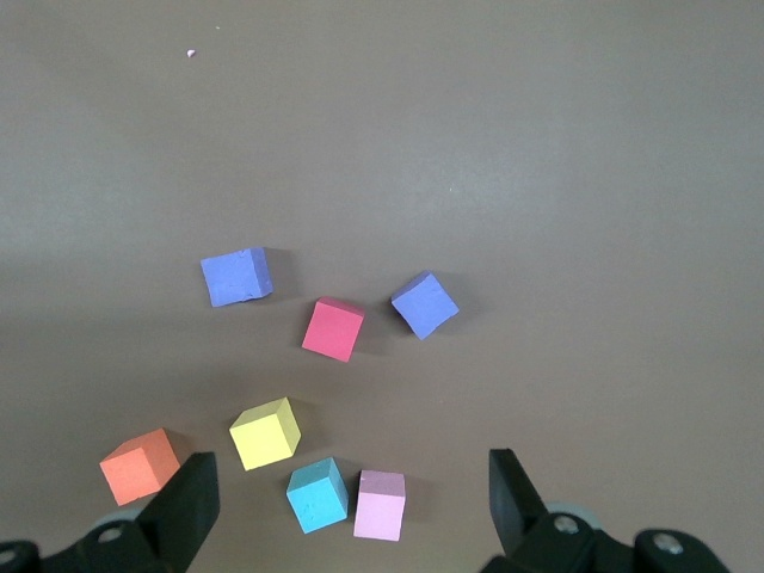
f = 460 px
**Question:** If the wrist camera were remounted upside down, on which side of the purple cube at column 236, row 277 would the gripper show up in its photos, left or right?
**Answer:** Left.

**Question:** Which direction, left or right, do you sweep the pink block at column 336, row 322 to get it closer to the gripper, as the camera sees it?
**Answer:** Right.

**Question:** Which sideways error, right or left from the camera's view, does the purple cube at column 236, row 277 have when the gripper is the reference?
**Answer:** Left.

